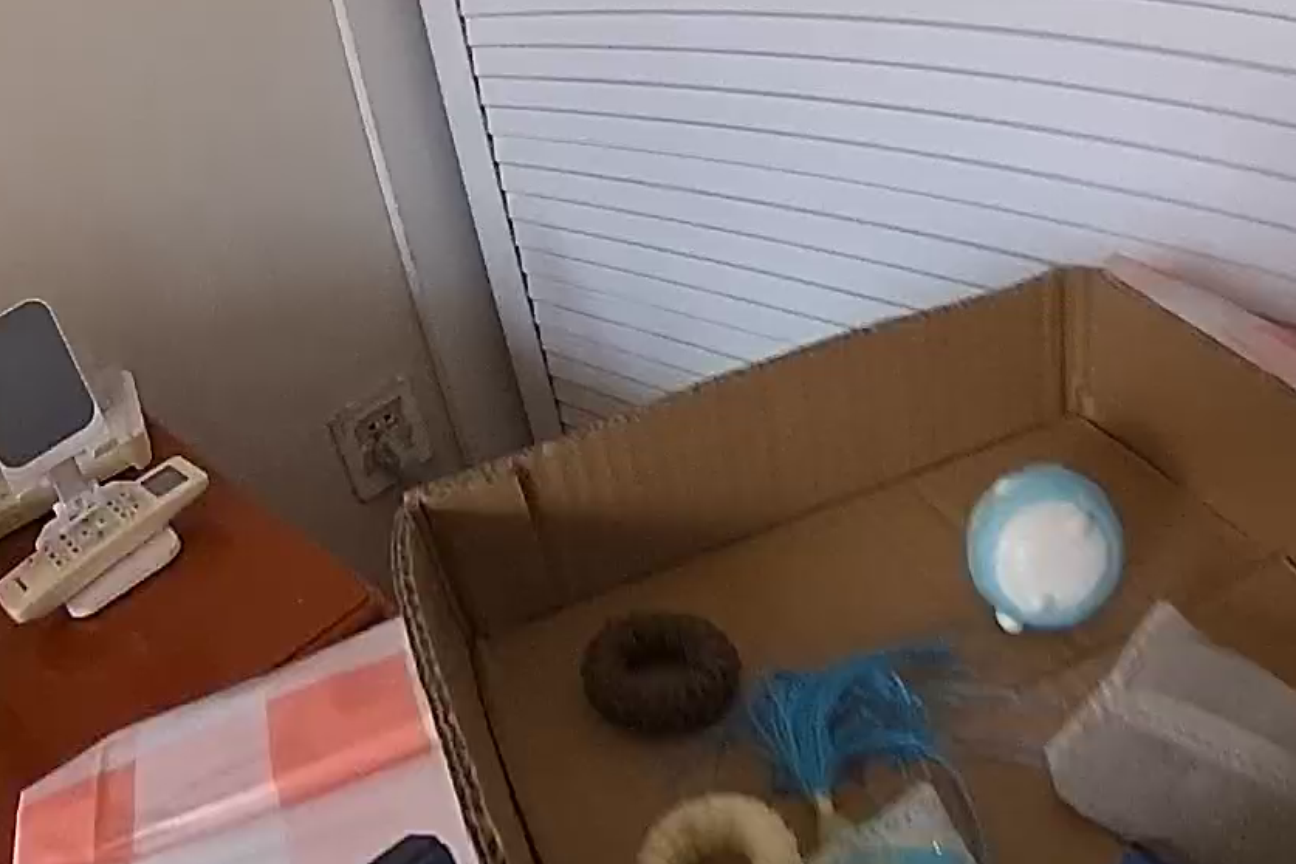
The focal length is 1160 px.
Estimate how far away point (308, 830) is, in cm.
33.7
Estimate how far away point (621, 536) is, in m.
0.377
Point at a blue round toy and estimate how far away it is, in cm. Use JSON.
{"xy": [1045, 542], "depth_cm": 31.6}
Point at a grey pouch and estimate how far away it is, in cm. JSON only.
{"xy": [1191, 753], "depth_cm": 27.7}
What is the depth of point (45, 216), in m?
0.673
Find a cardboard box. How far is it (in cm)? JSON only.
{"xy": [796, 500], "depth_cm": 40.1}
